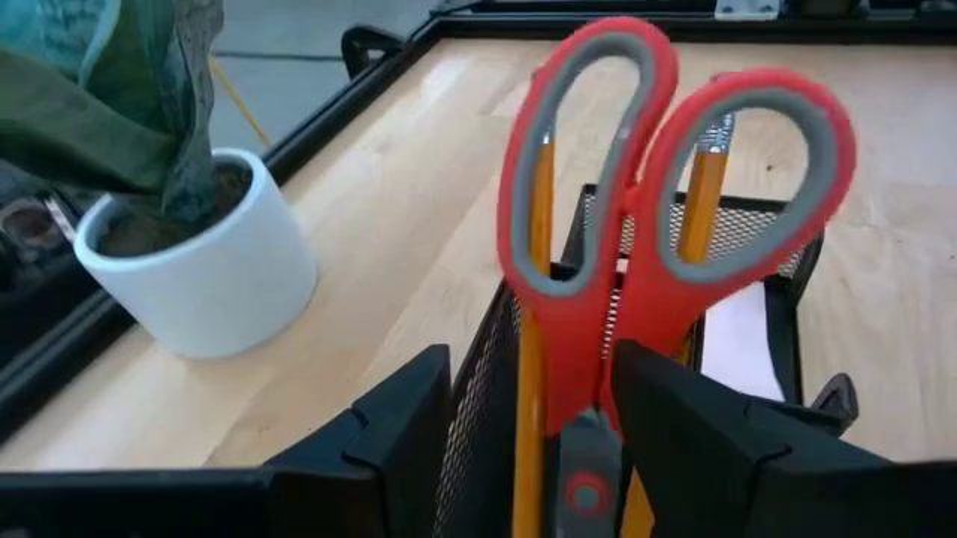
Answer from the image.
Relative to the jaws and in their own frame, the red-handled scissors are 0.028 m to the right, 0.020 m up and 0.007 m back.
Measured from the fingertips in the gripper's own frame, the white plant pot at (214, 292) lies 0.140 m to the left, 0.032 m down and 0.118 m forward.
